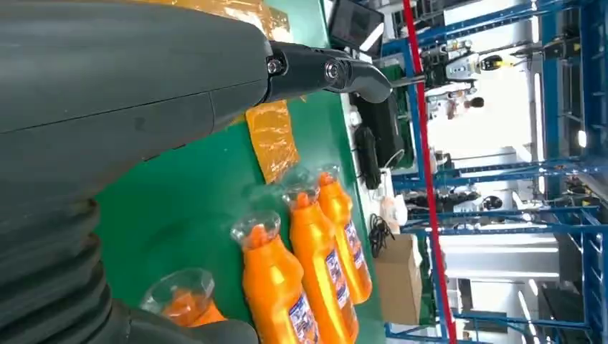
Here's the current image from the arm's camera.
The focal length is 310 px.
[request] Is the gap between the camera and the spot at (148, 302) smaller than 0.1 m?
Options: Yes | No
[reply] No
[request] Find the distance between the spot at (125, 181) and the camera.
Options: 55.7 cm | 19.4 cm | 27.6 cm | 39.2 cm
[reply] 27.6 cm
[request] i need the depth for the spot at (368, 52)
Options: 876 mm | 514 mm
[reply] 876 mm
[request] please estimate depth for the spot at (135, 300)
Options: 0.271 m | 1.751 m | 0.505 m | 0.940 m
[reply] 0.271 m
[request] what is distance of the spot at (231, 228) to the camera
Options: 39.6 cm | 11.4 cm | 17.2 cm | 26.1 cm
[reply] 39.6 cm
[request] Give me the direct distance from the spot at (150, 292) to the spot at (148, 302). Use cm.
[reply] 0.9 cm
